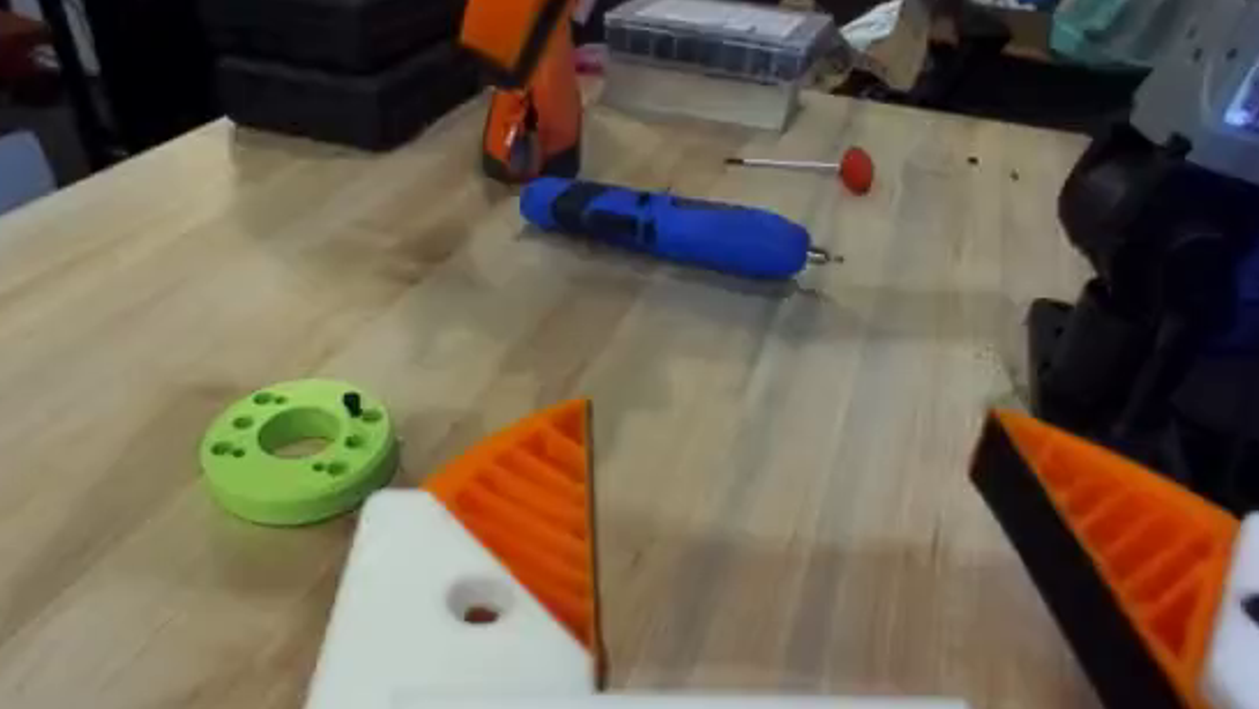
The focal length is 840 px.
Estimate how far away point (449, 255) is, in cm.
59.0
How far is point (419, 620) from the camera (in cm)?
12.9
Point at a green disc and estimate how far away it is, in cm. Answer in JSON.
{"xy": [299, 449], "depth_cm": 42.0}
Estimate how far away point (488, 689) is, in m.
0.12
